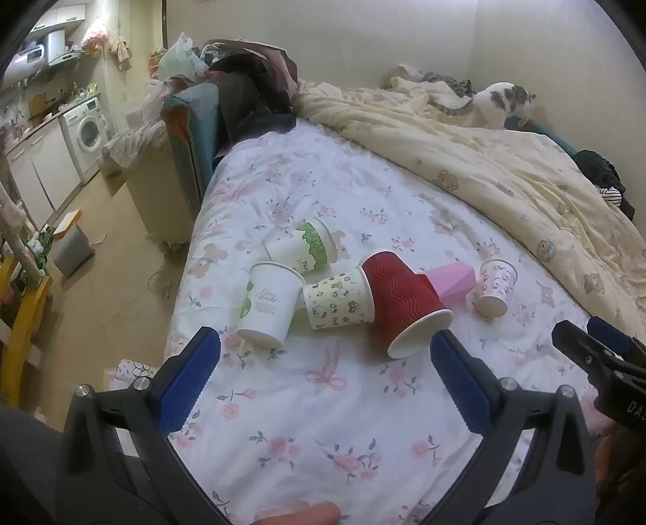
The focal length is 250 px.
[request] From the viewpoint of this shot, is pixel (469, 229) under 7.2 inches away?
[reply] no
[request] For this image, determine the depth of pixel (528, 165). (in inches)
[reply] ~22.5 inches
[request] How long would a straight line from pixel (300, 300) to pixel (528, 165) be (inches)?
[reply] ~33.1 inches
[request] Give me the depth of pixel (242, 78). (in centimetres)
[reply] ~68.7 centimetres
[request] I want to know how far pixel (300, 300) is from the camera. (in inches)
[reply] ~11.2 inches
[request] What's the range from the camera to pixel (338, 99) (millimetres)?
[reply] ~790 millimetres
